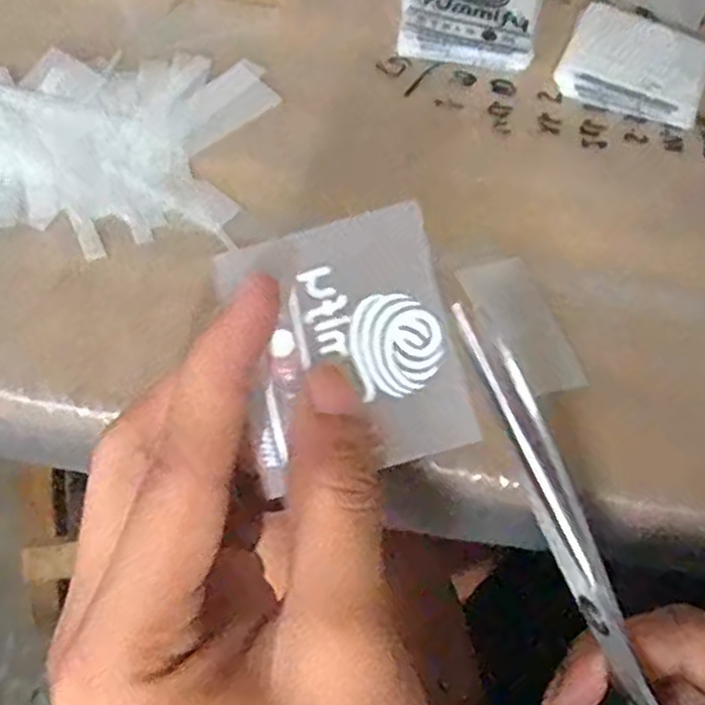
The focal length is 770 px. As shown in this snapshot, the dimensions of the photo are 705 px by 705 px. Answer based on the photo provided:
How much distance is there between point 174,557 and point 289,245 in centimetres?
7.3

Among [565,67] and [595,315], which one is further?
[565,67]

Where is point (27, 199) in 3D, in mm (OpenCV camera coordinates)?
(-113, -53, 263)

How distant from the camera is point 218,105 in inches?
11.72

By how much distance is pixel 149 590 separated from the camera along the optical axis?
0.146 meters

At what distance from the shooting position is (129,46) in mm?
309

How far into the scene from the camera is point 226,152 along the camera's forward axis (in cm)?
28.6

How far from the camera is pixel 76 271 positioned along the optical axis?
0.828 ft

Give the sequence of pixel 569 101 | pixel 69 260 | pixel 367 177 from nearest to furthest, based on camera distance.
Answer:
pixel 69 260 → pixel 367 177 → pixel 569 101

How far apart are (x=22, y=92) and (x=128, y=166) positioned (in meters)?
0.054

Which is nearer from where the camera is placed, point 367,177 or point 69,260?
point 69,260

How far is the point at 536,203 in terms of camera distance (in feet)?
0.945

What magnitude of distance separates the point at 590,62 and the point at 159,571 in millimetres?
275

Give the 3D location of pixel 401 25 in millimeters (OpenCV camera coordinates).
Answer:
(21, -139, 325)

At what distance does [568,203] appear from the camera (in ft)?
0.948

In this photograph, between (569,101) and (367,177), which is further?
(569,101)

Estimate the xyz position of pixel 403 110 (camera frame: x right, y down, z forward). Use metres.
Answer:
(0.021, -0.097, 0.308)

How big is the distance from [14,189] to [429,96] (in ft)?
0.538

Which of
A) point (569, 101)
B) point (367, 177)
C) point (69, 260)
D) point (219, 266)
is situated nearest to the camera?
point (219, 266)

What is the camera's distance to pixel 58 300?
24.7cm

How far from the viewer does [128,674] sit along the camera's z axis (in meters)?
0.143

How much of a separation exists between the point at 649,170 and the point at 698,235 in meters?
0.034

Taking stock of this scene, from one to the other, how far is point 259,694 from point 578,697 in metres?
0.106
